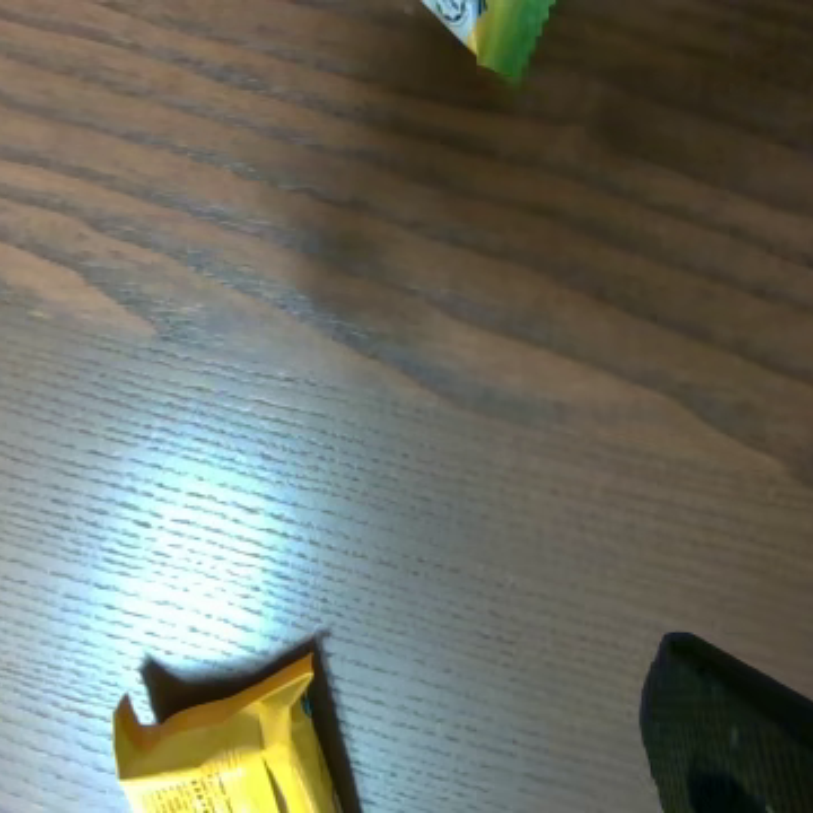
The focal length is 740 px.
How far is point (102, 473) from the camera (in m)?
0.200
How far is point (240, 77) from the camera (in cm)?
17.4
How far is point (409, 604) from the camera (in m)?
0.197
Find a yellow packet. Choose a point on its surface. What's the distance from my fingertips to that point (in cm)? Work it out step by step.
Where the fingertips would meet: pixel (294, 665), depth ≈ 9.5 cm
Yellow packet: pixel (229, 757), depth ≈ 18.3 cm
Forward = object depth − fingertip depth = 18.3 − 9.5 = 8.8 cm
Right of the fingertips ≈ -1.7 cm
Down from the fingertips ≈ 5.4 cm
Straight-line distance = √(forward² + right² + down²) = √(8.8² + (-1.7)² + 5.4²) = 10.5 cm
